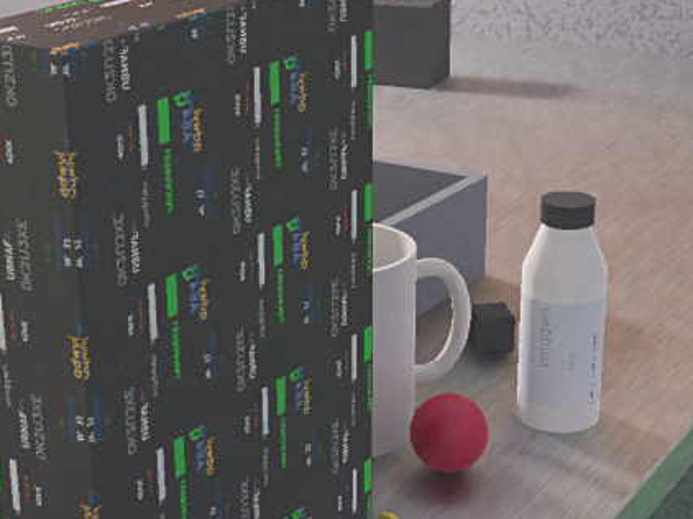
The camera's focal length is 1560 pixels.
Give me the range from the camera to point 664,28.
179.7 centimeters

what is distance of the box at 166,332 to the camera
58.6 centimeters

Given the block at 491,329 and point 439,452, return the one farther from the camera.
the block at 491,329

What is the Euclidean distance between the block at 491,329 and the box at 166,332?
44.2 centimeters

